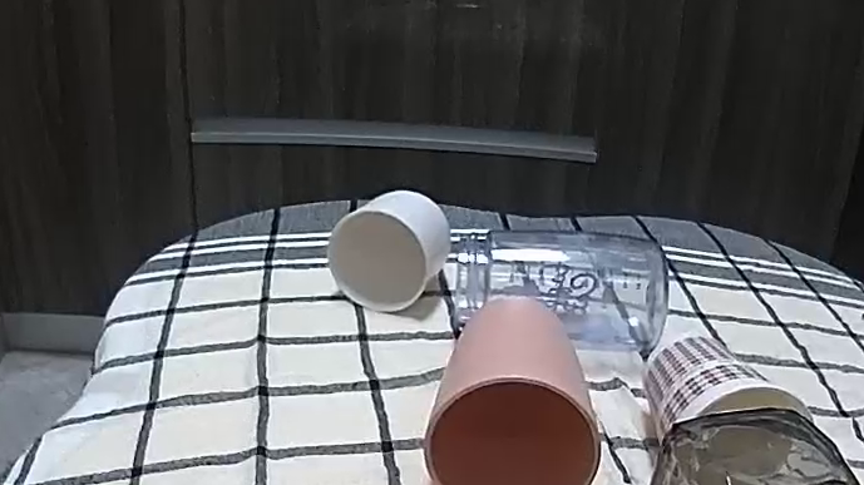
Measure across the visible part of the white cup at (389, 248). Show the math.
True span ≈ 6.9 cm
Endpoints: (366, 201), (416, 300)
Apparent span = sqrt((416 - 366)^2 + (300 - 201)^2) = 111 px
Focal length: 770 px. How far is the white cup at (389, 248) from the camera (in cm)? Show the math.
Distance from the camera = focal length * true span / apparent span = 770 * 6.9 / 111 = 47.9 cm
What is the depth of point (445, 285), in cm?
53.6
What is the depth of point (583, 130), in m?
1.049
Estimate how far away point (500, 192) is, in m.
1.107
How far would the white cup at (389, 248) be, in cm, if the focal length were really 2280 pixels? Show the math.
Distance from the camera = focal length * true span / apparent span = 2280 * 6.9 / 111 = 141.7 cm
